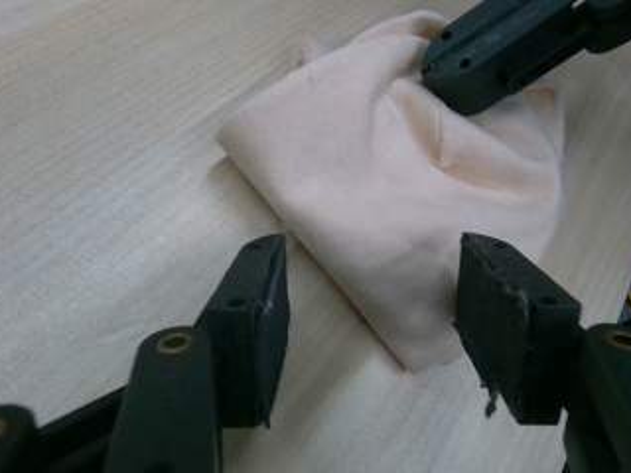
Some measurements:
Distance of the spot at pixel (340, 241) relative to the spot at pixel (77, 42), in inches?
Roughly 3.6 inches.
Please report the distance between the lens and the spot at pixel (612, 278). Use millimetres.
153 millimetres from the camera.
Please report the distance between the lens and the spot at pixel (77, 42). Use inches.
Around 4.7 inches.
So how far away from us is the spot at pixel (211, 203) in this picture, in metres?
Roughly 0.115 metres.
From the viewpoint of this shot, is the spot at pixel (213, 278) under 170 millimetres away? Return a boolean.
True
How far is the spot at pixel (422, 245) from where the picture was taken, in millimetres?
Around 98 millimetres.
